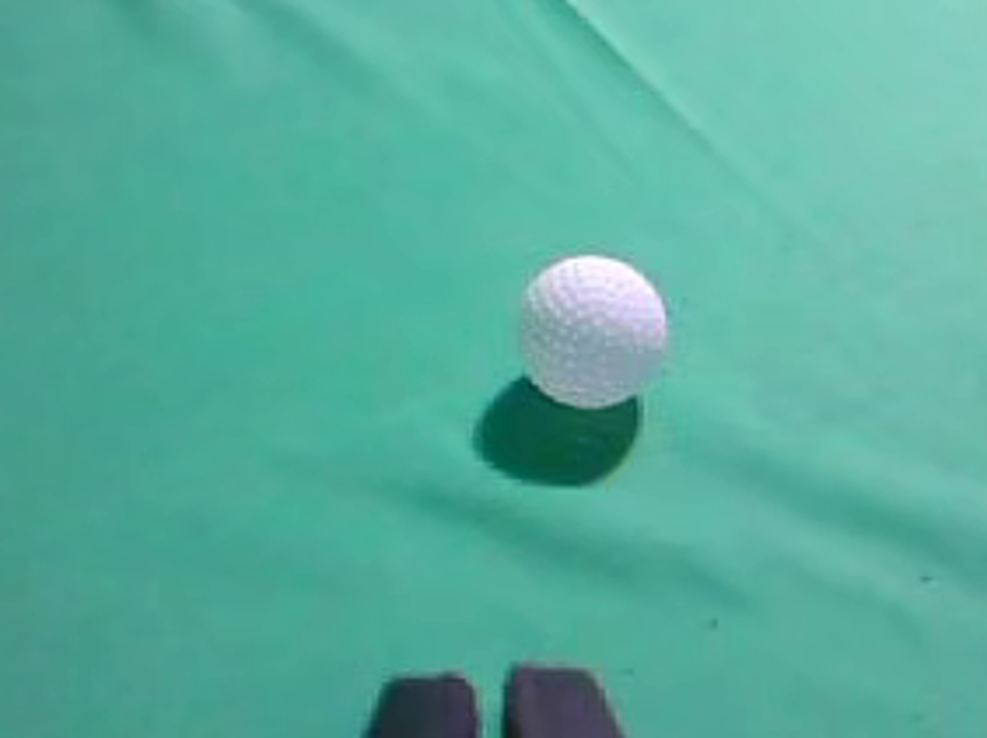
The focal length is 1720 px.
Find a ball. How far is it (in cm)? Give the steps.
Position in the image: (593, 320)
Edge pixels: (595, 257), (595, 407)
Size in pixels = 407 - 257 = 150 px
True size: about 3.9 cm
Distance from the camera = focal length * true size / size in pixels = 1720 * 3.9 / 150 = 44.7 cm
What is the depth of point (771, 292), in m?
0.501
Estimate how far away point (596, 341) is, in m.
0.440
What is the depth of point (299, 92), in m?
0.588
